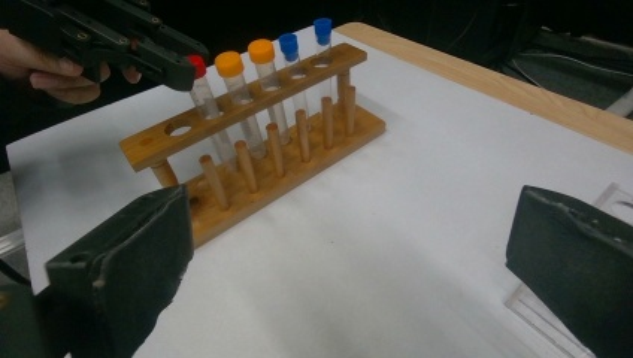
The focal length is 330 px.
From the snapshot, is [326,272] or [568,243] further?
[326,272]

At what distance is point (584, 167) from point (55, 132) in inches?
24.19

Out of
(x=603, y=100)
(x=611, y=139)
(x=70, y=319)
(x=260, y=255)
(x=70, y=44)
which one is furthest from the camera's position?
(x=603, y=100)

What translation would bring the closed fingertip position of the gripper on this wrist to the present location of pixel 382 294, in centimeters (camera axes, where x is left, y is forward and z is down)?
(-4.1, 12.7, 7.9)

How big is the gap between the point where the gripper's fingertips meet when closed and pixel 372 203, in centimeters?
19.3

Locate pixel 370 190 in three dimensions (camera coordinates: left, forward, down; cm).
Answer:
(-5.3, 31.2, 1.1)

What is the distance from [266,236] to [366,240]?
86 millimetres

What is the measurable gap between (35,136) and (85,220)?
0.667 ft

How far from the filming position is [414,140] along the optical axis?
1.172 ft

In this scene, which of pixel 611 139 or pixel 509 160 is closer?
pixel 509 160

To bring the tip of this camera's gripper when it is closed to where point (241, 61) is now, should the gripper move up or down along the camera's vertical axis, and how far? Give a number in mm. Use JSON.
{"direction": "up", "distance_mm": 96}

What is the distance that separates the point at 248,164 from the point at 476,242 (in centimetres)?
19.8

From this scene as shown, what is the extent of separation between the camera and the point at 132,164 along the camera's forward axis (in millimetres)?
233

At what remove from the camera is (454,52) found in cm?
147.5

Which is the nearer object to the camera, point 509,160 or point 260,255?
point 260,255

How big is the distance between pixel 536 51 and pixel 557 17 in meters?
0.26

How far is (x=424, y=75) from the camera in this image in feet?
1.48

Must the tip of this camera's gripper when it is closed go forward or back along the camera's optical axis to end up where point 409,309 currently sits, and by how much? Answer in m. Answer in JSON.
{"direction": "forward", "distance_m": 0.118}

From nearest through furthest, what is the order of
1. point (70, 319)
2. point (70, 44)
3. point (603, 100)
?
point (70, 319) < point (70, 44) < point (603, 100)

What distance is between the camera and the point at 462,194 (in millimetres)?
299

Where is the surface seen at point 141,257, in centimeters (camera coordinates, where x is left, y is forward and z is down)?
(3.4, 6.4, 1.6)

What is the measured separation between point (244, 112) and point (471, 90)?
0.30 meters

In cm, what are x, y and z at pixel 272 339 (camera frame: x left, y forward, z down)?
(3.0, 22.3, 11.1)

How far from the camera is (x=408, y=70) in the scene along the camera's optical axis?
464 mm

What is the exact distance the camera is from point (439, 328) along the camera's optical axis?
0.22 meters

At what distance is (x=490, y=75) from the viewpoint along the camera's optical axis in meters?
0.47

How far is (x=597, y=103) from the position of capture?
4.453ft
